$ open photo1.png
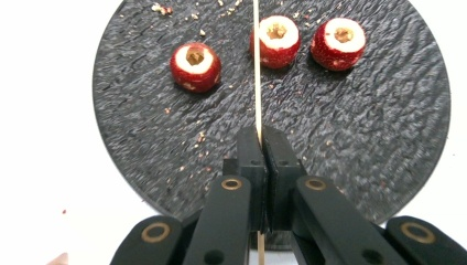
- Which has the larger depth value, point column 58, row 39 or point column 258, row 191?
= point column 58, row 39
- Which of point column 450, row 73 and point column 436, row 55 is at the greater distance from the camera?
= point column 450, row 73
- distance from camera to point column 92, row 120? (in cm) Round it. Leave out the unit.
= 15
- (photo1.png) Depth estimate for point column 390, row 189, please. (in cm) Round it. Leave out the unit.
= 12
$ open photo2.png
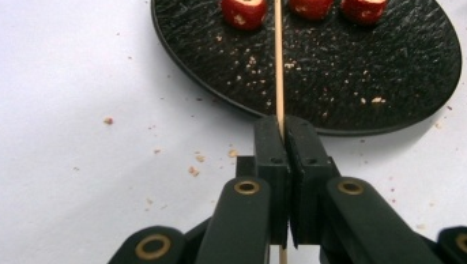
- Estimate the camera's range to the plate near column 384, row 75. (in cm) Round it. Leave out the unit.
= 18
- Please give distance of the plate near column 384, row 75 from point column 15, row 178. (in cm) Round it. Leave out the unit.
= 21
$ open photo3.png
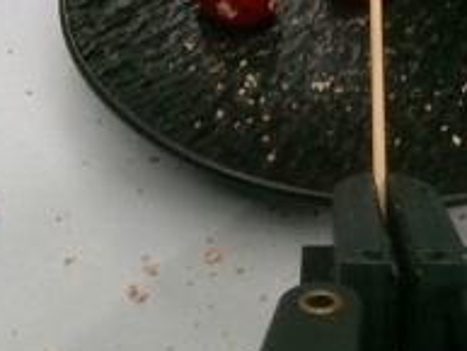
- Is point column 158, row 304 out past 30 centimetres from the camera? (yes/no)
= no
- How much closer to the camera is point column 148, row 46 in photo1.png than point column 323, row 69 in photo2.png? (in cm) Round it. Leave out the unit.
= 3
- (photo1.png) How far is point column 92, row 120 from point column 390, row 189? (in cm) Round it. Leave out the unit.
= 18
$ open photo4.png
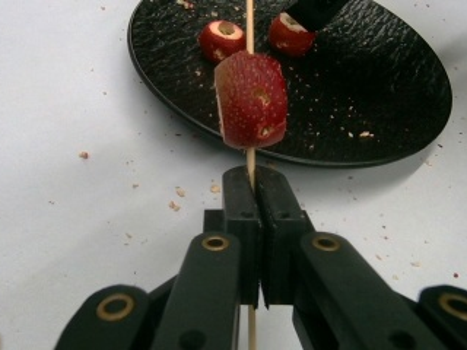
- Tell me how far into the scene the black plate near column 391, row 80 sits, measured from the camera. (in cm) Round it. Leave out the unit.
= 22
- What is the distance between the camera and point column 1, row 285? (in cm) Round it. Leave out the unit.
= 12
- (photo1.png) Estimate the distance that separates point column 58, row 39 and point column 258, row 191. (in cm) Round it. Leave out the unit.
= 19
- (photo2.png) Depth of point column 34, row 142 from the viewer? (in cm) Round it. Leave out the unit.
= 15
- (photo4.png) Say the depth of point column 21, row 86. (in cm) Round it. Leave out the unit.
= 18
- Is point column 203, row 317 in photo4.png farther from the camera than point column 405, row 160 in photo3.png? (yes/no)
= no
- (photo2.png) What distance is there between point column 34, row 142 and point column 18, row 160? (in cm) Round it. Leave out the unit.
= 1
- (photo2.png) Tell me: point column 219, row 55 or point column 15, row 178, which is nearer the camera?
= point column 15, row 178
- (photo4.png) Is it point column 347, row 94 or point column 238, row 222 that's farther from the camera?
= point column 347, row 94
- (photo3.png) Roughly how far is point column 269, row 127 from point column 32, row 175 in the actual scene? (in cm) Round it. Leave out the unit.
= 7
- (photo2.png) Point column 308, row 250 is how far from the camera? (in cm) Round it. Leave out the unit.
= 12
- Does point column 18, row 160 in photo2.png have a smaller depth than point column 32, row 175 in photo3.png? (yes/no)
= yes
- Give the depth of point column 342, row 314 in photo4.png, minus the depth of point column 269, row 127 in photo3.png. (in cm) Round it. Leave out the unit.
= -10
